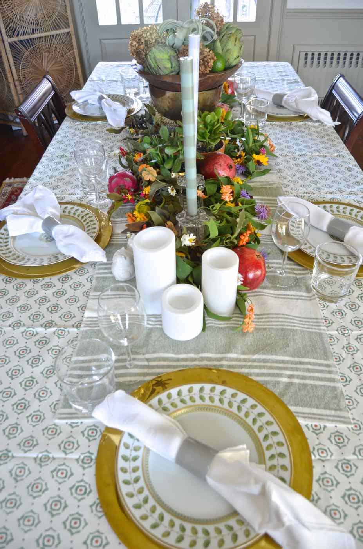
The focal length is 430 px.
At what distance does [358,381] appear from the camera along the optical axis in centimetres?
68

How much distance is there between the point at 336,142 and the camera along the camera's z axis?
1363mm

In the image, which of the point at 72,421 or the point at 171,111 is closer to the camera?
the point at 72,421

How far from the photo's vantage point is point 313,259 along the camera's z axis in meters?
0.91

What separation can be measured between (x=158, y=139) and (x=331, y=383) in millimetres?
751

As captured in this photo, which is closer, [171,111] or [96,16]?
[171,111]

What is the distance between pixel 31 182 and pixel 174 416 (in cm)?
86

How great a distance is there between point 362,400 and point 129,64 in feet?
6.11

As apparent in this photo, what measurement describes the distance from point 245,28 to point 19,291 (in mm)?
2596

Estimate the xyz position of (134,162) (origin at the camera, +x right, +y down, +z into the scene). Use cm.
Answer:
(-12, -29, 112)

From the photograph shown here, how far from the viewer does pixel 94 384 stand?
0.65 metres

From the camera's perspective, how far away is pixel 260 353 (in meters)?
0.72

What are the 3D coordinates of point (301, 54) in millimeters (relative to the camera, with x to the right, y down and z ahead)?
(792, -1446, 2844)

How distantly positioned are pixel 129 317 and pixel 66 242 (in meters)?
0.30

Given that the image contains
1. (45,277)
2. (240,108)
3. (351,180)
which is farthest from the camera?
(240,108)

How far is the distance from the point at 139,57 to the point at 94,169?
0.30 metres

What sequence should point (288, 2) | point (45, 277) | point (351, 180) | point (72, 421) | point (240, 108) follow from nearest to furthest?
point (72, 421)
point (45, 277)
point (351, 180)
point (240, 108)
point (288, 2)

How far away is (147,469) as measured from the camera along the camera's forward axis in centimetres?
56

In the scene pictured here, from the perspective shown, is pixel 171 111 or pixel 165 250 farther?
pixel 171 111

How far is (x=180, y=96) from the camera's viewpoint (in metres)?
1.12

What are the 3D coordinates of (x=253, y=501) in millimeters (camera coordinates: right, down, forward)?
(82, 260, 496)

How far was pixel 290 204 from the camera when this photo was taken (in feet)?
2.96

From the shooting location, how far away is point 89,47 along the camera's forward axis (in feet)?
9.39
